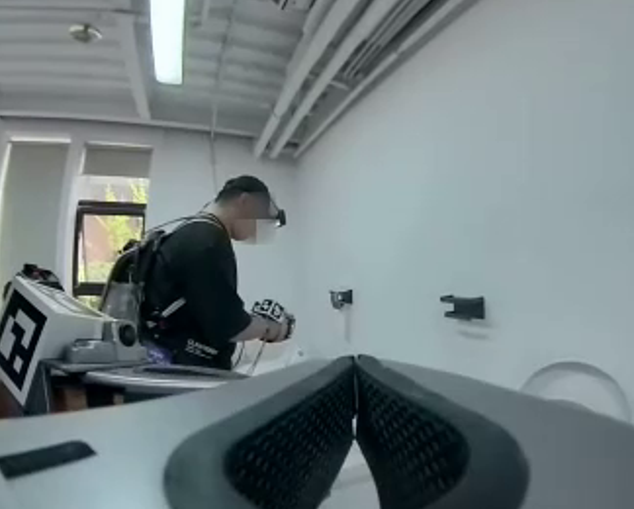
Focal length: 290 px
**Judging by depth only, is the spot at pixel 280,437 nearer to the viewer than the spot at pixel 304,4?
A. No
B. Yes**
B

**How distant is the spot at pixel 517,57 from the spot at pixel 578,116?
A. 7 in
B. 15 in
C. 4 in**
B

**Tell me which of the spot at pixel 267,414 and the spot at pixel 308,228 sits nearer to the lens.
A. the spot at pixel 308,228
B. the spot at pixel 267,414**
B

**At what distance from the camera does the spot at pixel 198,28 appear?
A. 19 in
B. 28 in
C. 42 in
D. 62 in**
D

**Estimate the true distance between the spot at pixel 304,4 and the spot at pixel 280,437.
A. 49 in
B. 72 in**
B

